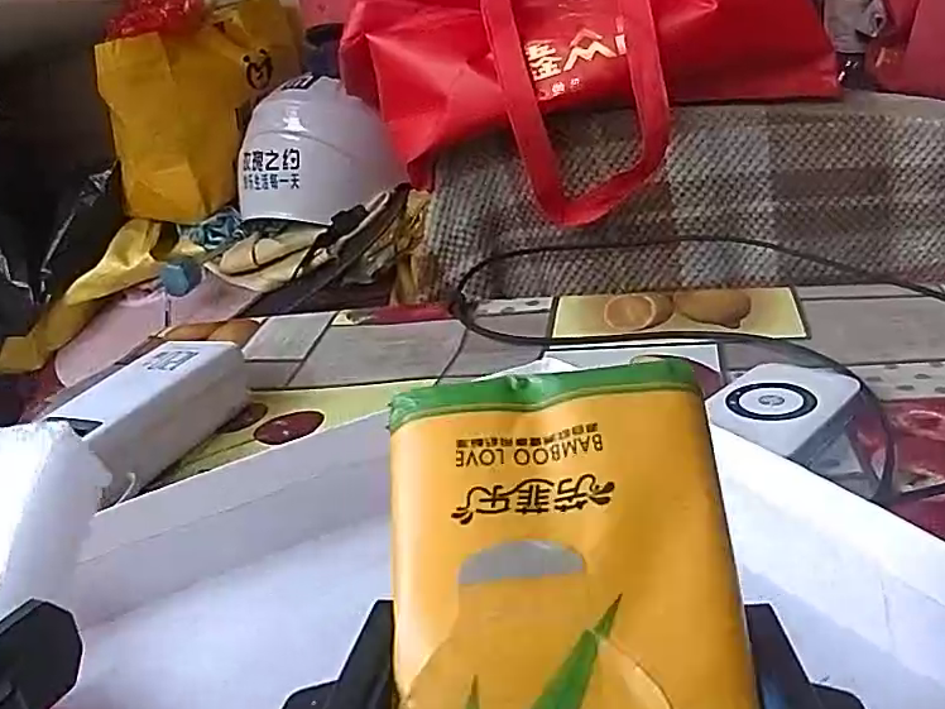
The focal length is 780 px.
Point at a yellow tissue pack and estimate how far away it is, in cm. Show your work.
Location: (571, 613)
Edges: (390, 597), (740, 599)
Size in the image = √((740 - 390)² + (599 - 597)²) = 350 px
Actual size ≈ 4.8 cm
Depth = focal length · actual size / size in the image = 780 · 4.8 / 350 = 10.7 cm
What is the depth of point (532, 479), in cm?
11.3
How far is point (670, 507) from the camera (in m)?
0.11
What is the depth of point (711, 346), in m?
0.44
